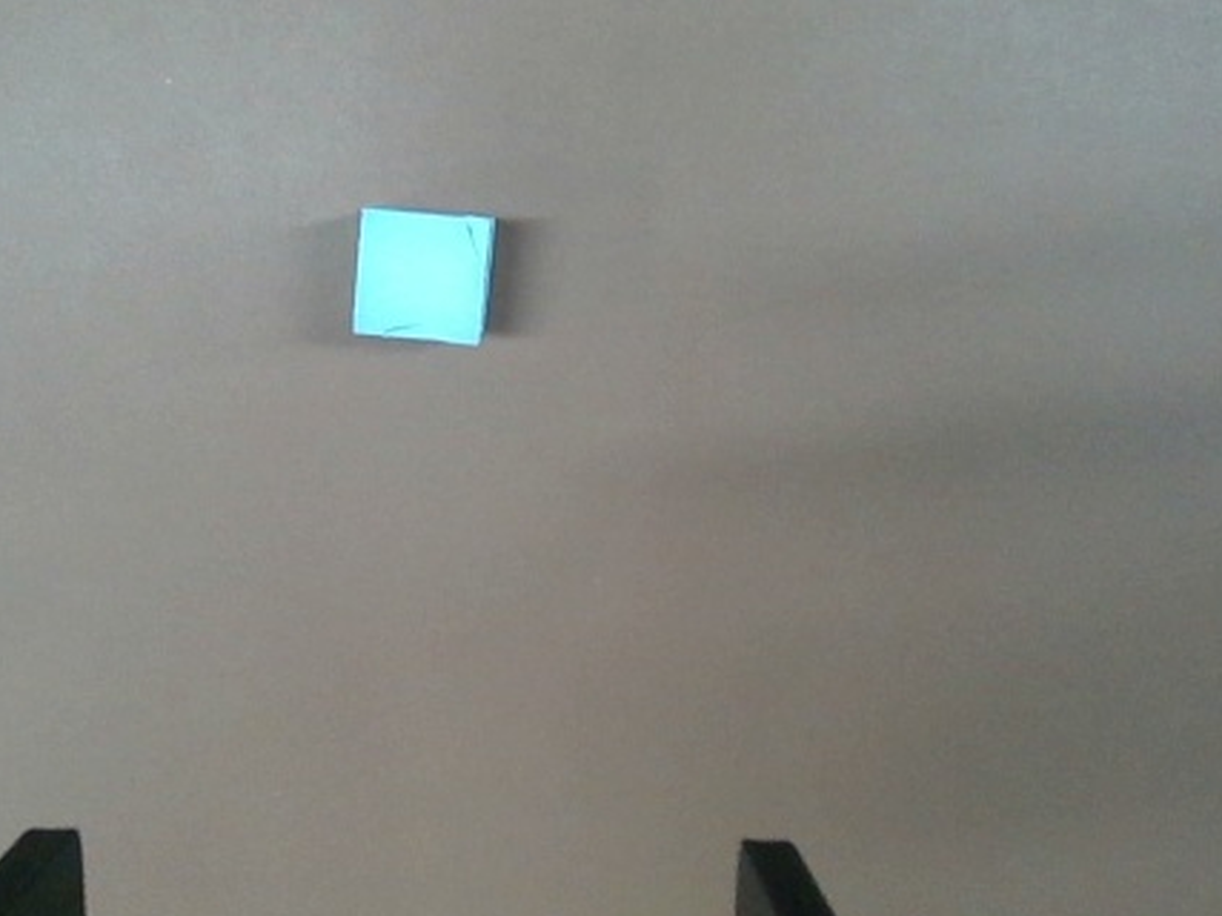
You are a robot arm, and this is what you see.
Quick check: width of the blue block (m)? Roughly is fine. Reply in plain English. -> The blue block has a width of 0.07 meters.
